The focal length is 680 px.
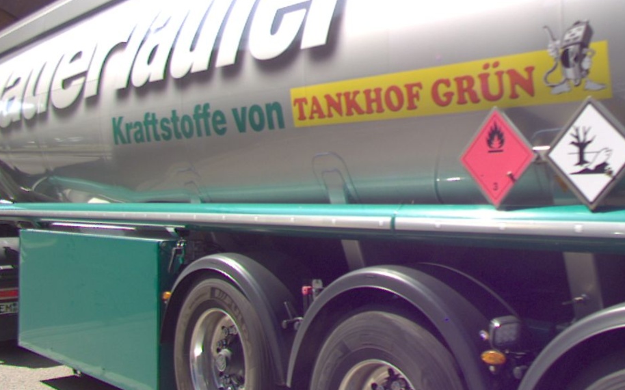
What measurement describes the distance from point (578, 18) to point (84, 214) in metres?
4.25

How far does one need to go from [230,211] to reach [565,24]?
2071mm

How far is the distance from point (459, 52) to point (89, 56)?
391 centimetres

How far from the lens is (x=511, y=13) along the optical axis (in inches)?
94.4

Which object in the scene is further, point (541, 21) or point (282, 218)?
point (282, 218)

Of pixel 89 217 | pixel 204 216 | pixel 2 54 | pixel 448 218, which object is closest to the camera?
pixel 448 218

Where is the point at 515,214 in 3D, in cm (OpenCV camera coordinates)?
(70, 7, 228)

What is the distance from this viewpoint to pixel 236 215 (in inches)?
144

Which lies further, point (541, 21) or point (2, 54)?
point (2, 54)

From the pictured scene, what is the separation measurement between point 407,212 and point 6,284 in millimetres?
5354

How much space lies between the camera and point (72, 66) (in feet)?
19.0

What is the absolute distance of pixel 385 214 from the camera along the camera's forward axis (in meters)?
2.79

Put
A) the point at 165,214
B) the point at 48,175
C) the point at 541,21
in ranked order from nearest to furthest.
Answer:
the point at 541,21 < the point at 165,214 < the point at 48,175

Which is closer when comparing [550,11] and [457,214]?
[550,11]

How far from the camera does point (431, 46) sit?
2685 millimetres

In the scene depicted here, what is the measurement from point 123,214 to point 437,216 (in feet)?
9.60

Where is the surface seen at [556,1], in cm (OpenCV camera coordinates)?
(85, -66, 227)

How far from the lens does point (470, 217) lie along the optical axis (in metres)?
2.46

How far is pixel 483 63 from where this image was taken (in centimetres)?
251

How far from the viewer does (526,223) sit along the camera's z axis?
222 centimetres

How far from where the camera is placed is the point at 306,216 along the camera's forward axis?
3.18 m

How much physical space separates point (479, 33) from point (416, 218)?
2.43 ft

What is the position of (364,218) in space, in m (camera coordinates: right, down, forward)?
(0.22, 0.09, 2.86)
